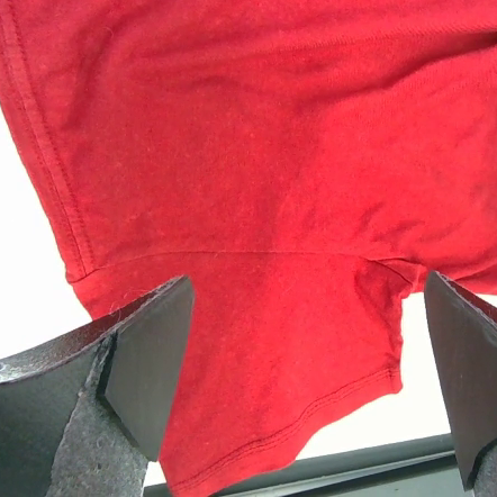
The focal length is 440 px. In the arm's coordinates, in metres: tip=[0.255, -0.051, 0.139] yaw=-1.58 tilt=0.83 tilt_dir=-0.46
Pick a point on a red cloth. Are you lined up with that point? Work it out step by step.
Red cloth: at (296, 134)
Where the gripper would land if lowered straight down: (216, 231)
Gap right in the image ≈ 0.051 m
Gap up in the image ≈ 0.058 m
Image right, in the arm's axes = (cos(yaw), sin(yaw)) = (cos(-1.58), sin(-1.58)) = (-0.009, -1.000)
Image up, in the arm's axes = (-sin(yaw), cos(yaw)) = (1.000, -0.009)
Move = gap right × image right + gap up × image up = 0.051 × (-0.009, -1.000) + 0.058 × (1.000, -0.009) = (0.058, -0.052) m
New position = tip + move = (0.255, -0.051) + (0.058, -0.052) = (0.313, -0.103) m
Length of the move = √(0.058² + (-0.052)²) = 0.078 m
Lined up (within 0.02 m)? 0.078 ≥ 0.02, so no
